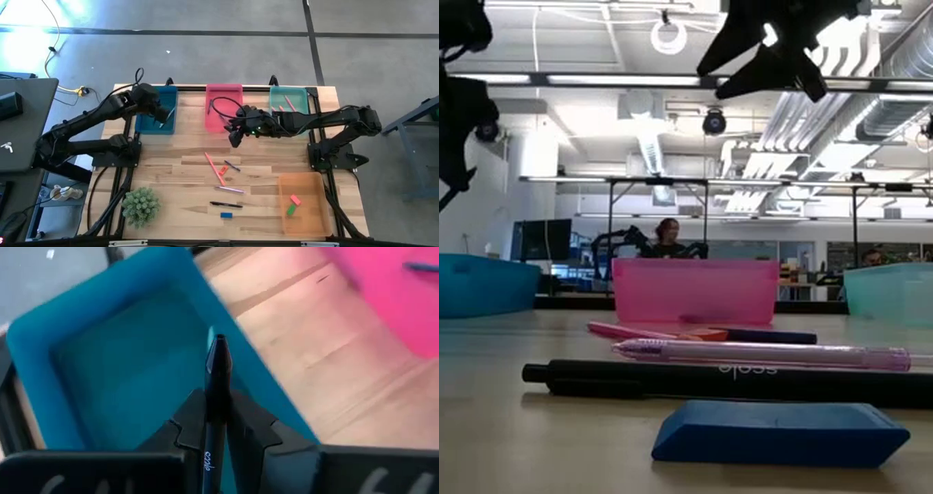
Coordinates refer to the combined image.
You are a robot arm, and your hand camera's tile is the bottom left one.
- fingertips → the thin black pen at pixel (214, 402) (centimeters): 1.7
